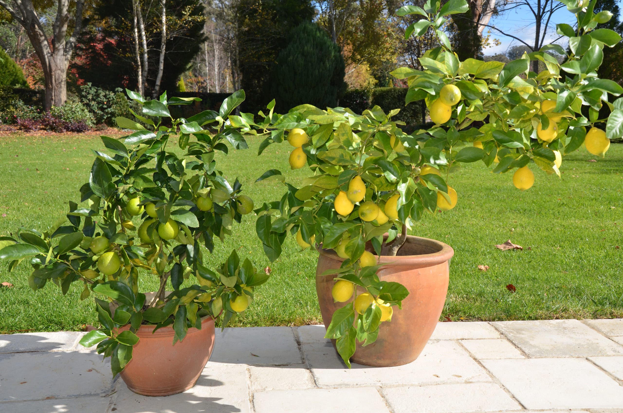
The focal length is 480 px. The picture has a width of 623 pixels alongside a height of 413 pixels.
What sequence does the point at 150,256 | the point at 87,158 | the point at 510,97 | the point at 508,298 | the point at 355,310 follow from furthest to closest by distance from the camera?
the point at 87,158
the point at 508,298
the point at 150,256
the point at 355,310
the point at 510,97

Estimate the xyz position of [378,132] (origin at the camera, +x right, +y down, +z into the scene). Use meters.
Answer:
(0.24, -0.26, 1.68)

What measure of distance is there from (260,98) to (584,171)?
1456 centimetres

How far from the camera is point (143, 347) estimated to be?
2.16 metres

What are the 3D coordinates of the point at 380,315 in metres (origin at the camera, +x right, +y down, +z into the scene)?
(0.24, 0.38, 1.69)

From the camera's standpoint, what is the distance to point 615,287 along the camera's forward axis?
11.7 ft

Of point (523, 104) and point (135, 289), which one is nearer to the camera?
point (523, 104)

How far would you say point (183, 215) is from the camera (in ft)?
6.17

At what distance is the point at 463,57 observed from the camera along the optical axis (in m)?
17.6

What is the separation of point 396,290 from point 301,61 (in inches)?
686

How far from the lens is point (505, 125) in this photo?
1608 millimetres

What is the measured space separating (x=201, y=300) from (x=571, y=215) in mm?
5229

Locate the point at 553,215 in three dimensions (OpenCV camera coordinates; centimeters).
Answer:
(296, 11, 588)

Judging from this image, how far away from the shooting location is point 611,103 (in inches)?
57.1

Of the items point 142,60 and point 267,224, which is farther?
point 142,60

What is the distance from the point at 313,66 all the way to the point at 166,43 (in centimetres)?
784

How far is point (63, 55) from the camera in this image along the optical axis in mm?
17703

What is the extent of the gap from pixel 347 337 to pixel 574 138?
1.00 meters

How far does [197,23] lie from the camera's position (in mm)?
20969

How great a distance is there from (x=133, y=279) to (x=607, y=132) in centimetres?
191

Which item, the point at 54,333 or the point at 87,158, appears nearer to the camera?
the point at 54,333

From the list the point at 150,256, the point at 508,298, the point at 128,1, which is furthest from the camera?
the point at 128,1

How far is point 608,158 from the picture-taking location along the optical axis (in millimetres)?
10836
